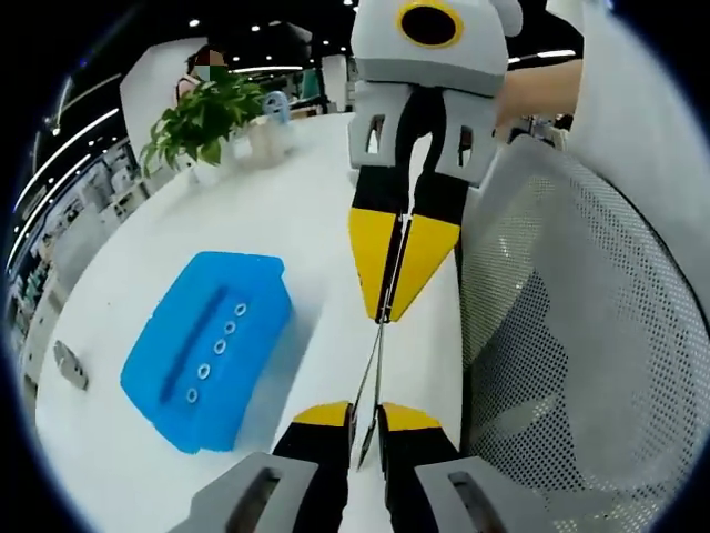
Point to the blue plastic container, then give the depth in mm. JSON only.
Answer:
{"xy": [257, 372], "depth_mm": 168}

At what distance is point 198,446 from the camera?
9.4 cm

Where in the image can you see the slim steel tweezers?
[378, 391]

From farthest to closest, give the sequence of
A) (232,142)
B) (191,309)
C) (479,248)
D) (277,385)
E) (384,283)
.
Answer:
(232,142), (479,248), (191,309), (277,385), (384,283)

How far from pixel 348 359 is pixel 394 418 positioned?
0.099 metres

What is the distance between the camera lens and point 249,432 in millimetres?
140

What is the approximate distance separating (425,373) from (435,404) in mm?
27

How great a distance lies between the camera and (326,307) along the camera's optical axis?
0.217 metres

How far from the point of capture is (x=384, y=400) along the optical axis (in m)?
0.159

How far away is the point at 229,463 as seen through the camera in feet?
0.394

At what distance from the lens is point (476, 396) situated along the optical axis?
6.90 inches

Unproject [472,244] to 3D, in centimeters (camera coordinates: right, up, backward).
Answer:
(12.4, 5.3, -25.8)

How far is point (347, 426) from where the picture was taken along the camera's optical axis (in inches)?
3.12

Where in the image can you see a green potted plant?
(206,117)

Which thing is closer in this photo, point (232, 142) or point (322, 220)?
point (322, 220)

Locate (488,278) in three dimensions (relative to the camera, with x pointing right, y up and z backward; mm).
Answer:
(125, 11, -221)

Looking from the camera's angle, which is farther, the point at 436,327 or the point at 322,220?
the point at 322,220

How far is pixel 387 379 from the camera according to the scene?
17.0 centimetres

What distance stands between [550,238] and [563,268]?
33 mm

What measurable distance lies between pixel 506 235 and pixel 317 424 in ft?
0.775
